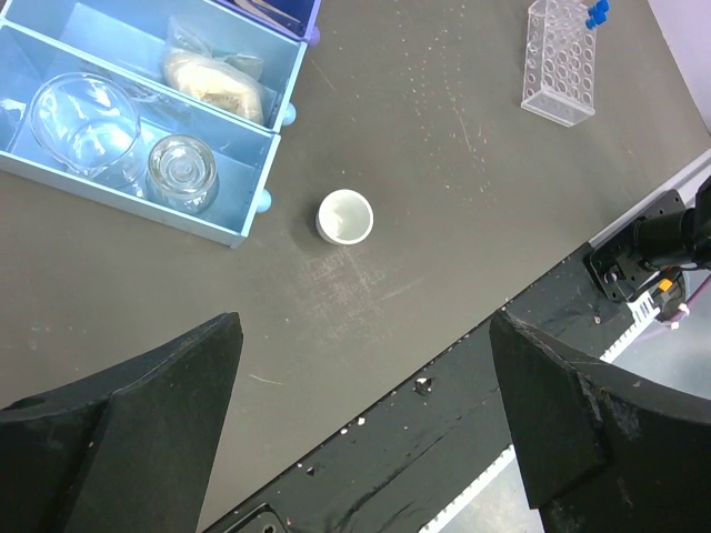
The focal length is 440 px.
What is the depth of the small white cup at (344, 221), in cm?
37.6
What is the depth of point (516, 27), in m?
0.50
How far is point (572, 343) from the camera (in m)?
0.47
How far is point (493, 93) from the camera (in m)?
0.48
